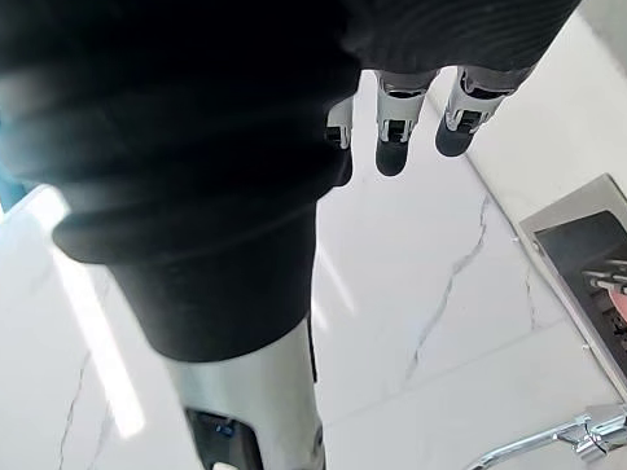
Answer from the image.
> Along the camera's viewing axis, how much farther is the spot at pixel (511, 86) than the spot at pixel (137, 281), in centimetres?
5.3 centimeters
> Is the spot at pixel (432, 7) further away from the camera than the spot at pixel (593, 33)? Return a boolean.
False
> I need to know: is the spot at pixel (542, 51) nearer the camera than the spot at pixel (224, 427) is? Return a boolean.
False
